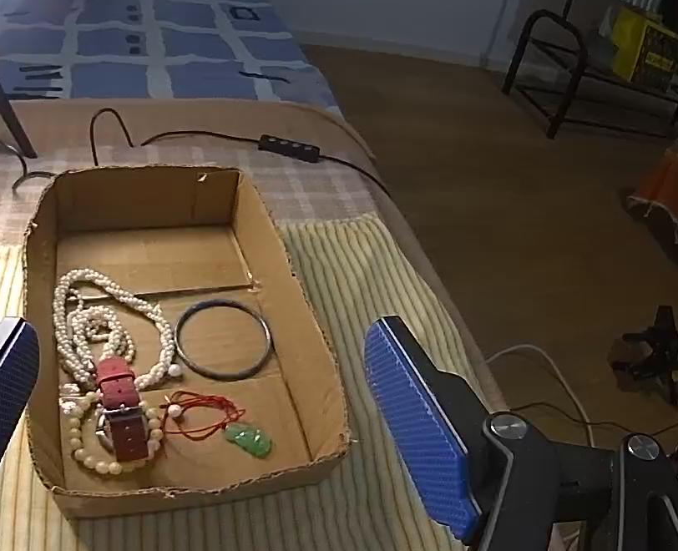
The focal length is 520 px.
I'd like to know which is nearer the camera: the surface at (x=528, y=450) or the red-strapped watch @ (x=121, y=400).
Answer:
the surface at (x=528, y=450)
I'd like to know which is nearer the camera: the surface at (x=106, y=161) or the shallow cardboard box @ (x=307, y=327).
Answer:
the shallow cardboard box @ (x=307, y=327)
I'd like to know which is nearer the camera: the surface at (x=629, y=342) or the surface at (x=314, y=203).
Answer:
the surface at (x=314, y=203)
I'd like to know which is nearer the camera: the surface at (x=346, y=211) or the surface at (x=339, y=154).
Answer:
the surface at (x=346, y=211)
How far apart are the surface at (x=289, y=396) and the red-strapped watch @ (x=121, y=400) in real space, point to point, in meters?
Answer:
approx. 0.126 meters
